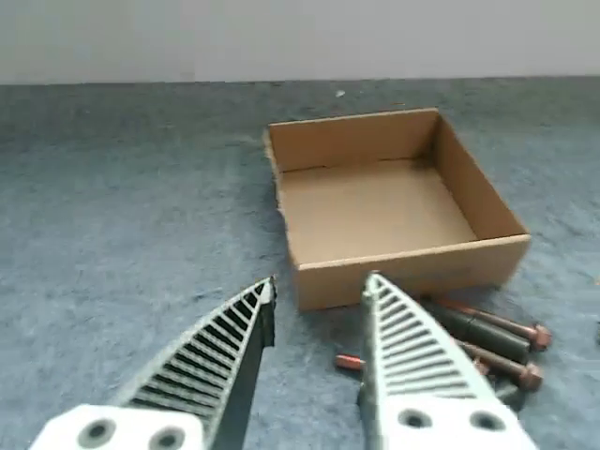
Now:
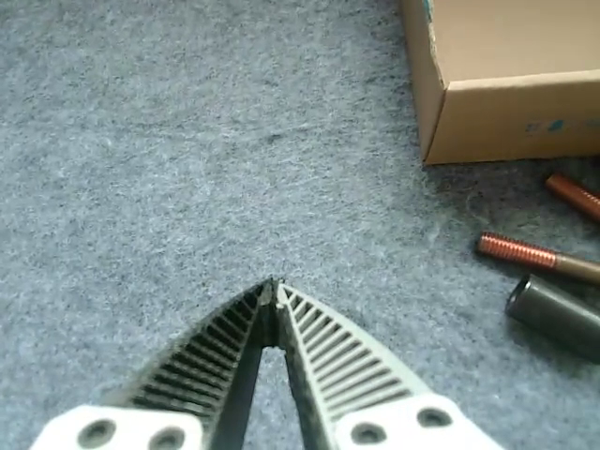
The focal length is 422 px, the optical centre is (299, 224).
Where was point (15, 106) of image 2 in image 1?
out of view
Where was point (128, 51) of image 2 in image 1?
[86, 239]
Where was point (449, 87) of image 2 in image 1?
[299, 268]
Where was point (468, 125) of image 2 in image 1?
[318, 287]
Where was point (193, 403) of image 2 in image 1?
on the gripper
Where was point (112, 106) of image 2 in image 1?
[73, 280]
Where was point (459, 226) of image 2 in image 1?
[325, 350]
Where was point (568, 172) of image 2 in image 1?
hidden
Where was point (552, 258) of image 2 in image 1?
hidden
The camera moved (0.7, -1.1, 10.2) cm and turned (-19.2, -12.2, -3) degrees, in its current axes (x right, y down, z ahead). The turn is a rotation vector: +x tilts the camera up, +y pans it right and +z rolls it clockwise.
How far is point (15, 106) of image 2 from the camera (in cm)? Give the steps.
Match in image 1: out of view, so can't triangulate
Estimated depth ≈ 24.6 cm
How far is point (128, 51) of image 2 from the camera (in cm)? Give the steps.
Match in image 1: (86, 239)
Lens distortion: small
Corrected for the turn = (86, 239) rotated by (19.2, 12.2, 3) degrees = (186, 89)
Shift in x = 186 − 128 = 58 px
Pixels from centre = 186 − 299 = -113 px
Depth = (focal length × move right − pixels from centre × move ahead) ÷ shift = (422 × 0.7 − (-113) × 10.2) ÷ 58 = (295.4 − (-1152.6)) ÷ 58 = 1448 ÷ 58 = 25.0 cm
